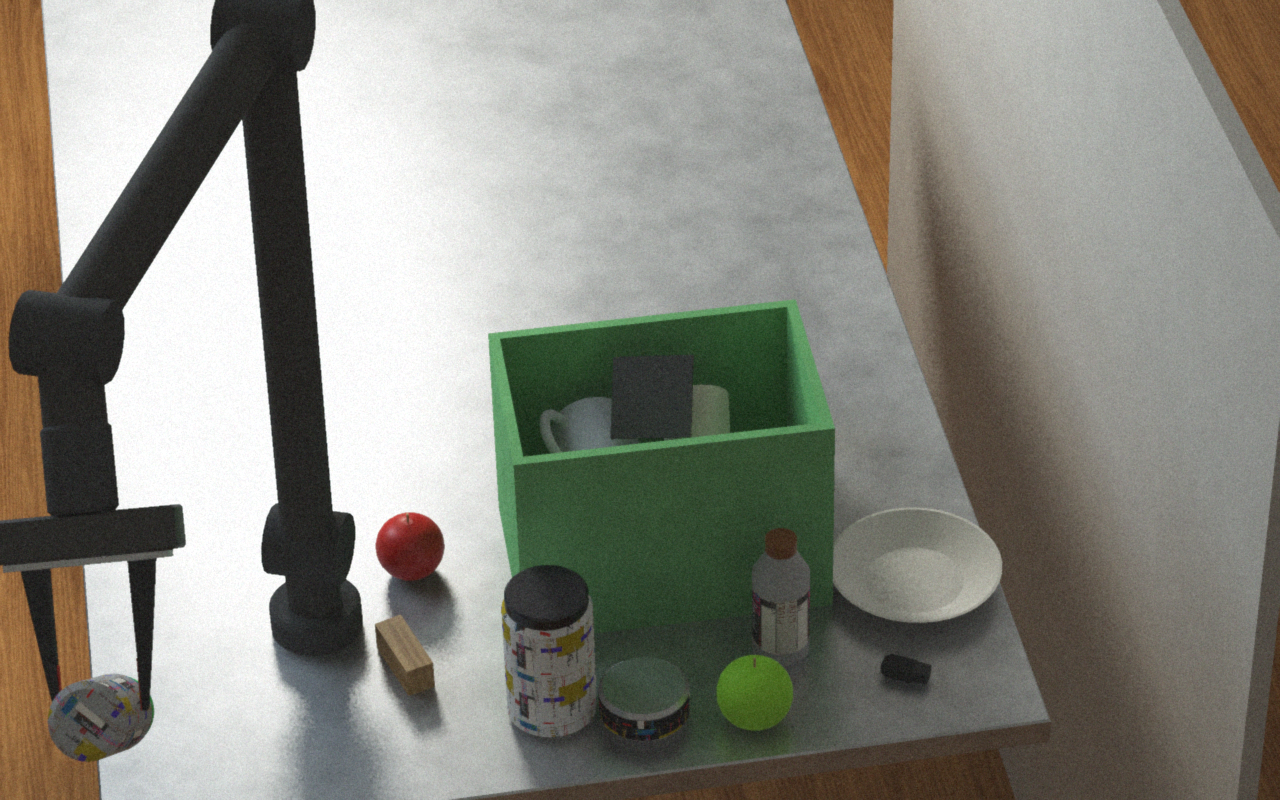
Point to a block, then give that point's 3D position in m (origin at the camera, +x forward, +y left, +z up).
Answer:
(404,655), at (3.445, 0.221, -0.240)

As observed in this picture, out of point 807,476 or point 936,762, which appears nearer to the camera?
point 807,476

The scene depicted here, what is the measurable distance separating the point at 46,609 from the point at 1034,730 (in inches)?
38.67

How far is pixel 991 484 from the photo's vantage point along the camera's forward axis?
444.1 centimetres

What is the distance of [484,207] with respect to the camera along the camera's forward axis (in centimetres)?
405.3

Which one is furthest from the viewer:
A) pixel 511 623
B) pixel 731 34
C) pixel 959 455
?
pixel 959 455

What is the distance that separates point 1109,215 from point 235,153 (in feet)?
3.390

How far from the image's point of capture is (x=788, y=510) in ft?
11.313

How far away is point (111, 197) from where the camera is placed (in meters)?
4.084

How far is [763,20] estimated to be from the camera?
433.4 centimetres

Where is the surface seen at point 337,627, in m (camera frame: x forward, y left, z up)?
(3.476, 0.287, -0.216)

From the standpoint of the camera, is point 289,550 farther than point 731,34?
No

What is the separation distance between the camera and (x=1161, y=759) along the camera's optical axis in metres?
3.770

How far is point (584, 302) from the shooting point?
154.11 inches

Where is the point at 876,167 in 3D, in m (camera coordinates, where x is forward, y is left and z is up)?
(5.578, -0.360, 0.354)

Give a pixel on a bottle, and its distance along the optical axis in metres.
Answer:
(781, 600), 3.414 metres

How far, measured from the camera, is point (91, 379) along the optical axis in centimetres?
290.0

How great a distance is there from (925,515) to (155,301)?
894 mm

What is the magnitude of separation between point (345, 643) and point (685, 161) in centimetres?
86.3
